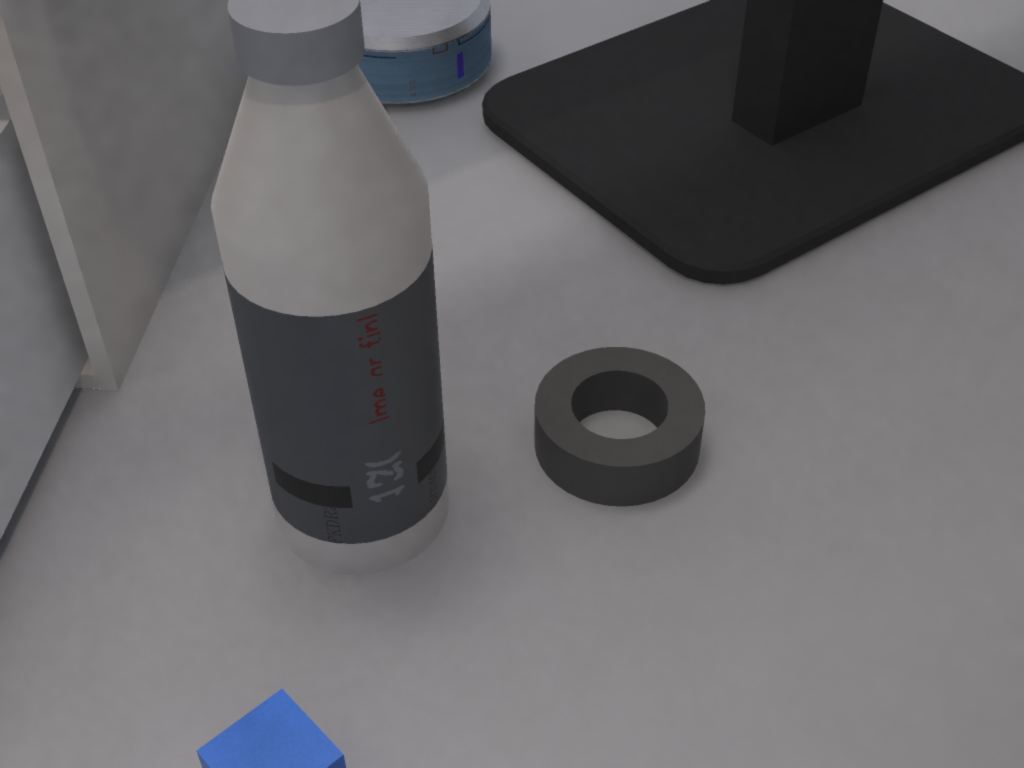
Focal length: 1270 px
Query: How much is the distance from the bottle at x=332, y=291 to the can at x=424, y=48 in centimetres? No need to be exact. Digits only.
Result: 28
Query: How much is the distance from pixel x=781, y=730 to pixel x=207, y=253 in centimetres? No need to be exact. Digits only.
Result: 29
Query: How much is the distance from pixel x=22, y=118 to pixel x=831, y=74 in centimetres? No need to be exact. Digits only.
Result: 33
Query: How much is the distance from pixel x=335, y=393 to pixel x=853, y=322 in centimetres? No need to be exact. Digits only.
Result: 22
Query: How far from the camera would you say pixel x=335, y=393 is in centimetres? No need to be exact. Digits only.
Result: 34
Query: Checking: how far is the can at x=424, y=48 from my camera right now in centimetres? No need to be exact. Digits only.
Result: 56
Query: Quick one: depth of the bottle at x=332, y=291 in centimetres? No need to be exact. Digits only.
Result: 31
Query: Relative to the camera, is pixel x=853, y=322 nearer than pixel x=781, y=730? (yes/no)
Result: No
